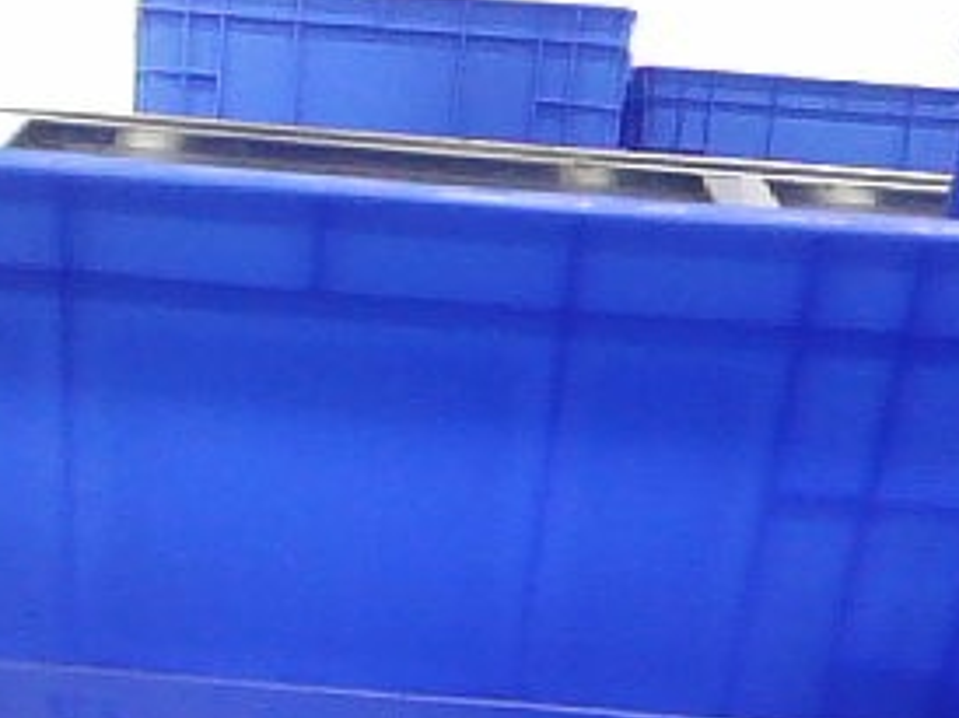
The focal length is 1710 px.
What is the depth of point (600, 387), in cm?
47.2
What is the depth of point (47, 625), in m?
0.51
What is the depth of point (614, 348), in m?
0.47
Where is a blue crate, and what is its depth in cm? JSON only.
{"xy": [302, 54], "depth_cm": 138.6}
